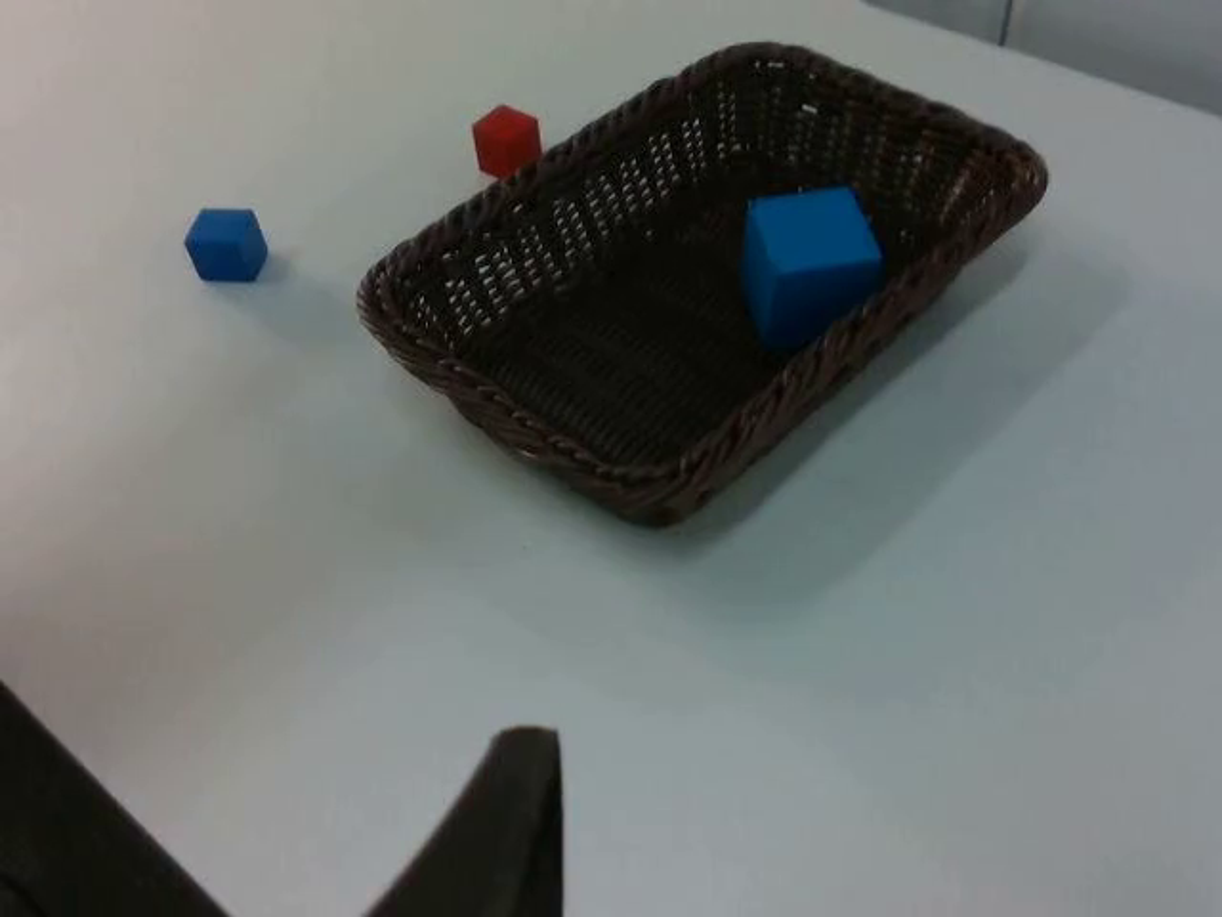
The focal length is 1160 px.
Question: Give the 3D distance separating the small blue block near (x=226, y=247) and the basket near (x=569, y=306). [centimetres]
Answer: Somewhere around 18.5 cm.

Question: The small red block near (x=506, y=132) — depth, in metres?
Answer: 0.659 m or so.

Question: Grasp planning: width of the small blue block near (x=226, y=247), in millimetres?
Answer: About 41 mm.

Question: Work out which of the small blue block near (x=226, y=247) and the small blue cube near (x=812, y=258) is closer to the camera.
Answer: The small blue cube.

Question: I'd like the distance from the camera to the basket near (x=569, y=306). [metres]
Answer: About 0.585 m from the camera.

